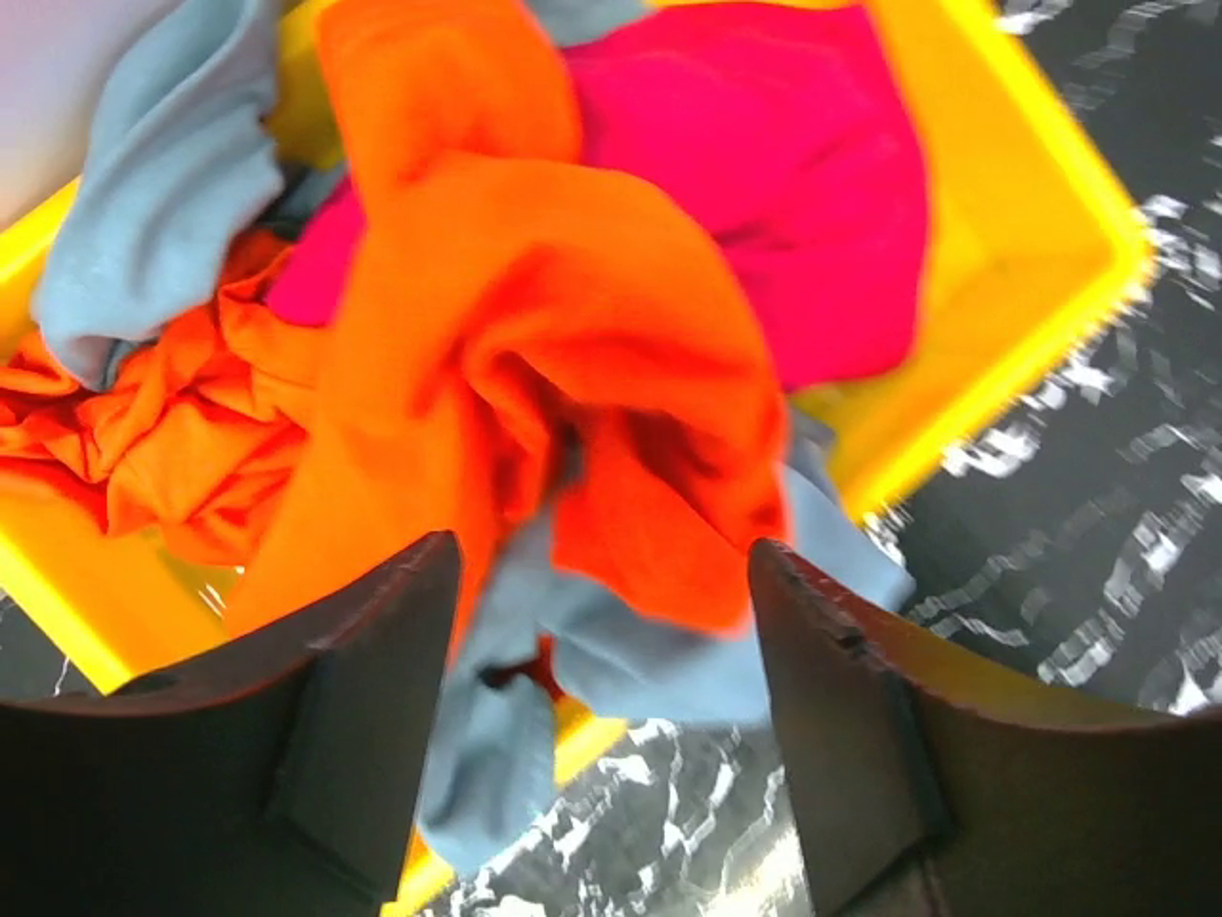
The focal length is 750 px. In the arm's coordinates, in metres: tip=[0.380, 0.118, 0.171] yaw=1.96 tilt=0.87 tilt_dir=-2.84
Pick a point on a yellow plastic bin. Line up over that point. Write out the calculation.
Yellow plastic bin: pixel (1037, 230)
Going straight down, the gripper lands at: (588, 541)
Offset right in the image ~ 0.180 m
Offset up in the image ~ 0.113 m
Image right, in the arm's axes = (cos(yaw), sin(yaw)) = (cos(1.96), sin(1.96)) = (-0.379, 0.925)
Image up, in the arm's axes = (-sin(yaw), cos(yaw)) = (-0.925, -0.379)
Move = offset right * image right + offset up * image up = 0.180 * (-0.379, 0.925) + 0.113 * (-0.925, -0.379) = (-0.173, 0.124) m
New position = tip + move = (0.380, 0.118) + (-0.173, 0.124) = (0.207, 0.242) m
Length of the move = sqrt((-0.173)**2 + 0.124**2) = 0.213 m
Lined up before the move (within 0.02 m)? 0.213 >= 0.02, so no
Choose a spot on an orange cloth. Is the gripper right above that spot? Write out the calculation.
Orange cloth: pixel (537, 300)
Going straight down, the gripper lands at: (588, 541)
Offset right in the image ~ -0.013 m
Offset up in the image ~ 0.054 m
Image right, in the arm's axes = (cos(yaw), sin(yaw)) = (cos(1.96), sin(1.96)) = (-0.379, 0.925)
Image up, in the arm's axes = (-sin(yaw), cos(yaw)) = (-0.925, -0.379)
Move = offset right * image right + offset up * image up = -0.013 * (-0.379, 0.925) + 0.054 * (-0.925, -0.379) = (-0.045, -0.032) m
New position = tip + move = (0.380, 0.118) + (-0.045, -0.032) = (0.335, 0.086) m
Length of the move = sqrt((-0.045)**2 + (-0.032)**2) = 0.055 m
Lined up (within 0.02 m)? 0.055 >= 0.02, so no
